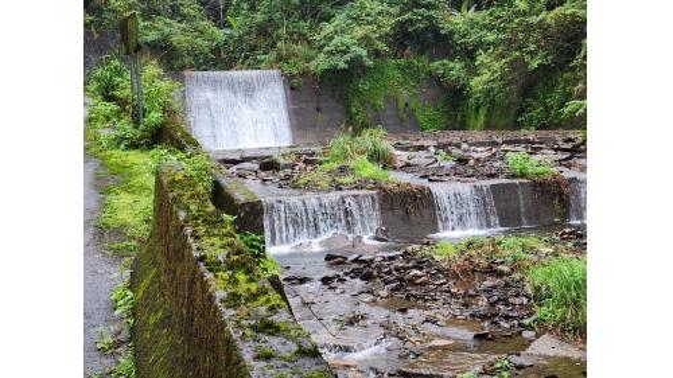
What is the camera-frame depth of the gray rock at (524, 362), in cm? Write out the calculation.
Edges: (508, 361), (538, 361)
Actual size parallel to the image plane ≈ 23.7 cm
Size in the image = 538 − 508 = 30 px
Focal length ≈ 670 px
Distance from the camera = focal length × actual size ÷ size in the image = 670 × 23.7 ÷ 30 = 529.3 cm
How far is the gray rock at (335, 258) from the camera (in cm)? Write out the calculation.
Edges: (324, 257), (347, 259)
Actual size parallel to the image plane ≈ 31.3 cm
Size in the image = √((347 − 324)² + (259 − 257)²) = 23 px
Distance from the camera = focal length × actual size ÷ size in the image = 670 × 31.3 ÷ 23 = 911.8 cm
